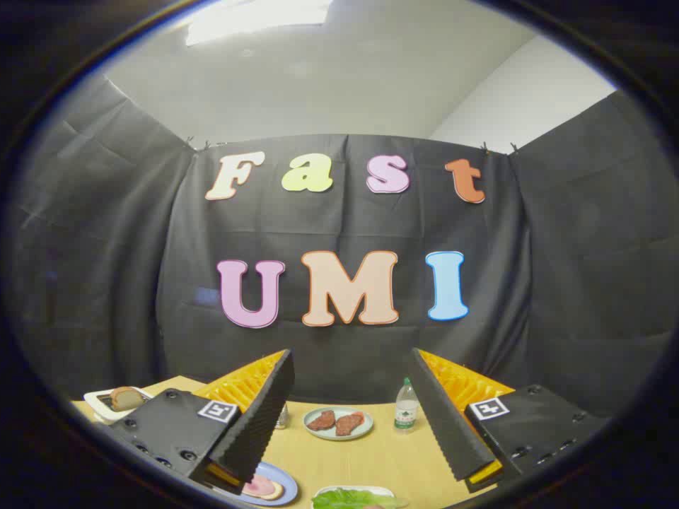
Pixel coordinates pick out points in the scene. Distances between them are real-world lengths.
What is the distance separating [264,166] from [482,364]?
1.428m

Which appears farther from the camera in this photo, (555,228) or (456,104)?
(456,104)

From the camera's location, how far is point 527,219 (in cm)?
83.7

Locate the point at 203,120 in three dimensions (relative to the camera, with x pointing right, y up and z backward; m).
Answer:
(-1.471, 1.626, -1.716)

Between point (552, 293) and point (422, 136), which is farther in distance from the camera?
point (422, 136)

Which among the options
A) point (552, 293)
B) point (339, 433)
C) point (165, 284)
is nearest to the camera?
point (339, 433)

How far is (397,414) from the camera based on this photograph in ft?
1.498

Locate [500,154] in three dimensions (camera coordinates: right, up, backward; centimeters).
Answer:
(89.1, 67.1, -96.3)

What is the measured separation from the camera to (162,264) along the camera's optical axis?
0.912 metres

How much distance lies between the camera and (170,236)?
37.69 inches

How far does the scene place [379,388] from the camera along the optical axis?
2.497ft

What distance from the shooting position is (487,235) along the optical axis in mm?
859

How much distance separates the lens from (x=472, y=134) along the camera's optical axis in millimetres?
1393

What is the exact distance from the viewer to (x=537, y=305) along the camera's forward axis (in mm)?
719

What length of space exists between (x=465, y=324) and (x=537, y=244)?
21.70 inches

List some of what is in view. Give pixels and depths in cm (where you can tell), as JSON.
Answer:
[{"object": "blue plate", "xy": [288, 486]}, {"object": "small shaker", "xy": [282, 416]}, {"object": "wooden table", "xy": [373, 459]}, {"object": "pale plate", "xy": [337, 423], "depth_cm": 50.9}, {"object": "white toaster", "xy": [104, 404]}, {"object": "small clear bottle", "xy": [406, 404]}]

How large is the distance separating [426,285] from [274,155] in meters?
0.979

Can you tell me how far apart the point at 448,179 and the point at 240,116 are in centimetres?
212.3
